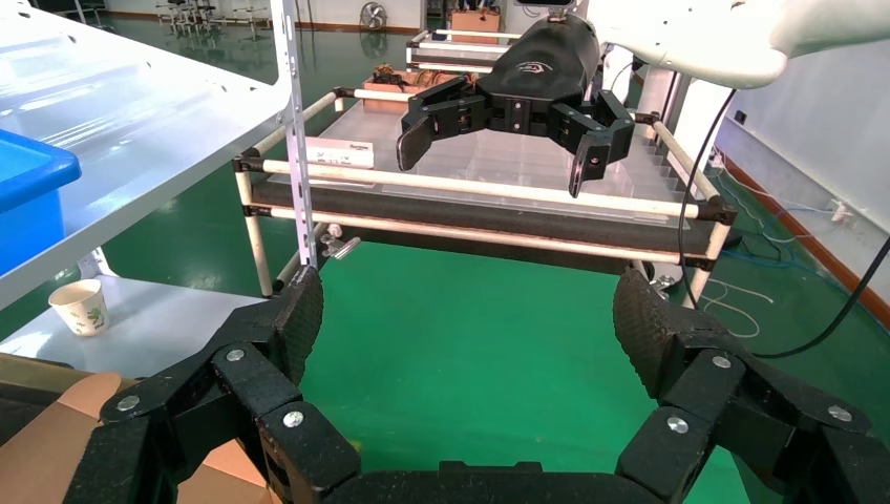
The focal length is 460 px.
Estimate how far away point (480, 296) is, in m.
0.73
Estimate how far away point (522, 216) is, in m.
0.99
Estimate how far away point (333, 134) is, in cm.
119.6
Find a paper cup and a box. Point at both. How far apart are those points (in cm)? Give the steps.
Paper cup: at (76, 299), depth ≈ 76.3 cm
Box: at (28, 209), depth ≈ 29.6 cm
Difference in the image plane ≈ 36.6 cm
Depth difference = 76.3 − 29.6 = 46.7 cm
Total distance = √(difference in the image plane² + depth difference²) = √(36.6² + 46.7²) = 59.3 cm
